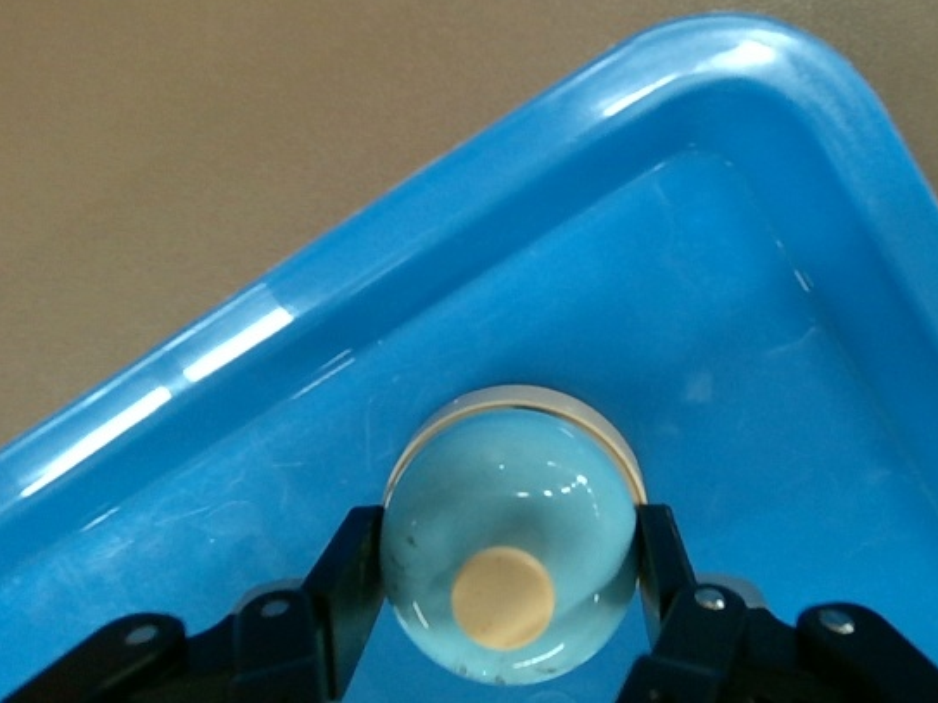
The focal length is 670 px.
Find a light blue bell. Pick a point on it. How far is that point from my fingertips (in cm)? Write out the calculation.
Where the fingertips would meet: at (509, 534), depth ≈ 16.4 cm
Light blue bell: at (507, 558), depth ≈ 12.7 cm
Ahead = object depth - fingertip depth = 12.7 - 16.4 = -3.7 cm
Right of the fingertips ≈ 0.2 cm
Down from the fingertips ≈ -0.9 cm
Straight-line distance = √(ahead² + right² + down²) = √((-3.7)² + 0.2² + (-0.9)²) = 3.8 cm
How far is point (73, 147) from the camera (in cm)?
16.8
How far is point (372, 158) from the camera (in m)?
0.167
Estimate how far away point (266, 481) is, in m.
0.173
